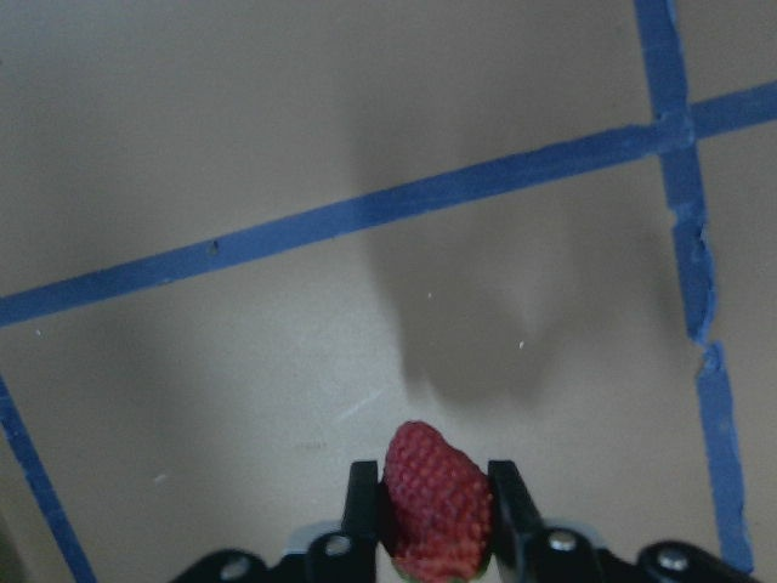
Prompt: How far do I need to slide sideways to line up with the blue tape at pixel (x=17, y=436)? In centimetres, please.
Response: left by 15.0 centimetres

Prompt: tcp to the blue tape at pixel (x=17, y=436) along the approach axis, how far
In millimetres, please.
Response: ~45 millimetres

